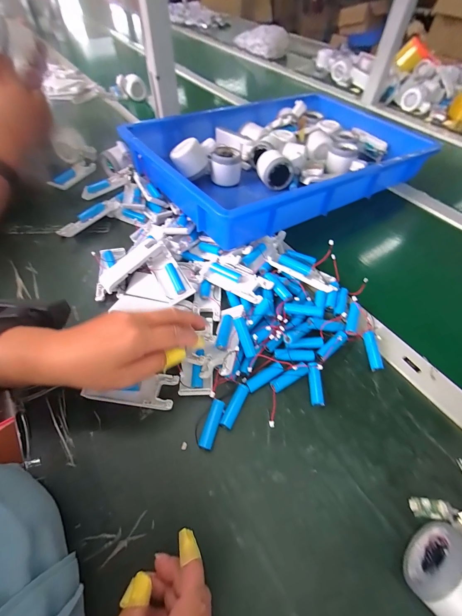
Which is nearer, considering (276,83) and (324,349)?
(324,349)

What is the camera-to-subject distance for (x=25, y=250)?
45.7cm

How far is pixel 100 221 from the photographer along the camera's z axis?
1.615ft

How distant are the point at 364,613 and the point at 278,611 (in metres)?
0.07

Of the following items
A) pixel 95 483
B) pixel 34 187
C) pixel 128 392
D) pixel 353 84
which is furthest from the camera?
pixel 353 84

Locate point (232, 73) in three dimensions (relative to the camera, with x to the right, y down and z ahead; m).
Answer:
(0.008, -1.358, 1.581)

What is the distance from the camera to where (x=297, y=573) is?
23.7 centimetres

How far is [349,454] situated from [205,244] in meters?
0.35

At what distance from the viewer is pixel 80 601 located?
0.655 feet

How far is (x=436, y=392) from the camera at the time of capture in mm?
330

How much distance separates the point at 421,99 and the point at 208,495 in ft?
3.65

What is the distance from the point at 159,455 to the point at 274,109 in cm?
74.0

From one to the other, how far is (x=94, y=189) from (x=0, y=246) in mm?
193

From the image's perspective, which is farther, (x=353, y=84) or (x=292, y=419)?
(x=353, y=84)

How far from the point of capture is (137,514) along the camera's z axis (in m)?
0.26

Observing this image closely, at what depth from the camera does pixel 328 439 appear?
0.30 metres

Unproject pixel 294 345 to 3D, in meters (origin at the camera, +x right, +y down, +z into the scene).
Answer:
(0.082, 0.049, 0.351)

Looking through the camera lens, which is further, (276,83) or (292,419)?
(276,83)

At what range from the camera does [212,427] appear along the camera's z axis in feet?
0.97

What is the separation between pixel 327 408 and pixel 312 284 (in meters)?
0.17

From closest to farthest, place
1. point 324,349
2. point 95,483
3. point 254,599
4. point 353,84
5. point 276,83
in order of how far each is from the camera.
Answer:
point 254,599 → point 95,483 → point 324,349 → point 353,84 → point 276,83

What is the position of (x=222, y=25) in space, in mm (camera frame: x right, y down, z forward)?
(-44, -1469, 1415)

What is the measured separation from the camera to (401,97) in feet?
2.66
